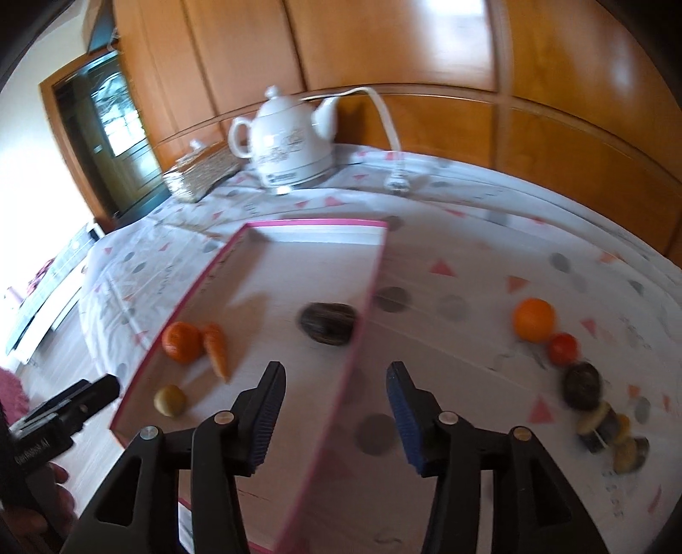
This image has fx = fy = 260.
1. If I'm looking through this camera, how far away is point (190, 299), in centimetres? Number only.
25
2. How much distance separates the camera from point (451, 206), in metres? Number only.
0.29
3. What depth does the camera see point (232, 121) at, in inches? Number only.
24
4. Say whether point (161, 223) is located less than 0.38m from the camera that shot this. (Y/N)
N.
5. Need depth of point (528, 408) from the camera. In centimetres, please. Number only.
14
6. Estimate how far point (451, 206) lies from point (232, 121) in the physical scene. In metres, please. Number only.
0.68
